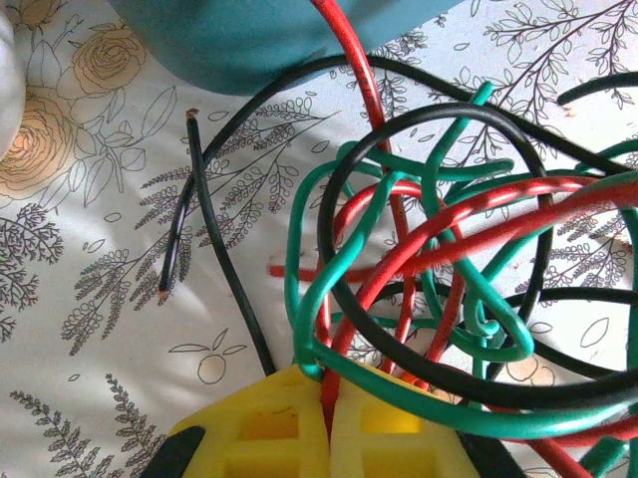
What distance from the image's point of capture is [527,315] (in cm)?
10.2

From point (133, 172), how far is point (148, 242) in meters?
0.03

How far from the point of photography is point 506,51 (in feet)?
0.43

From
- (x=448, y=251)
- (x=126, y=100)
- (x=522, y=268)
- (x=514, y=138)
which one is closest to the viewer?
(x=448, y=251)

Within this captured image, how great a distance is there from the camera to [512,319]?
7.2 cm

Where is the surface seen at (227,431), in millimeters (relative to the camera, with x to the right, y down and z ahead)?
(-16, 32, 64)

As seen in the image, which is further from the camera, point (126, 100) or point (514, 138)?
point (126, 100)

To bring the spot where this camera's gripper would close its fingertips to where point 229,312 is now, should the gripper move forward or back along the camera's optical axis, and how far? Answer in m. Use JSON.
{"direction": "forward", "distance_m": 0.021}

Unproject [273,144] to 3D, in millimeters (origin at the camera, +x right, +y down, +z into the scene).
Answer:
(-16, -31, 127)

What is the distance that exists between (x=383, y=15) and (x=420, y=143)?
0.04 meters

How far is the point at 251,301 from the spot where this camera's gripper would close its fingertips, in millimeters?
35

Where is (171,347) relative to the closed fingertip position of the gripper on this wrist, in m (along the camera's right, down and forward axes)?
(-0.046, -0.003, 0.019)

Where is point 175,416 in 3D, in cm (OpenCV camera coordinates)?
(-4.1, 5.0, 10.8)

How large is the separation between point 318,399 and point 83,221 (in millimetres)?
99

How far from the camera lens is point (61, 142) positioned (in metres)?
0.13

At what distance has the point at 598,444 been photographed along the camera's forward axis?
0.225 feet

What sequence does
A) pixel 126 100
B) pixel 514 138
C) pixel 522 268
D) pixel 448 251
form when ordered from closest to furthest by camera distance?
pixel 448 251, pixel 514 138, pixel 522 268, pixel 126 100

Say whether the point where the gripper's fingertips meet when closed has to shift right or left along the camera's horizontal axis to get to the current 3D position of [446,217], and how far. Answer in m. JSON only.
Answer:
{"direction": "right", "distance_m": 0.020}

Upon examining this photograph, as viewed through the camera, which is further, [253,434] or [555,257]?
[555,257]

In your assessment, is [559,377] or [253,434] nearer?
[253,434]

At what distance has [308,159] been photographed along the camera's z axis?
4.93 inches

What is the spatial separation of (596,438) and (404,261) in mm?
49

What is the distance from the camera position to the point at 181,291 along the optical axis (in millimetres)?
117

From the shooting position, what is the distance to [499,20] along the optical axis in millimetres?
134

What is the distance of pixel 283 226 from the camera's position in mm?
120

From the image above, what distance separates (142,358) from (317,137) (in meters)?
0.09

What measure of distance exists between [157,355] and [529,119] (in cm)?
13.7
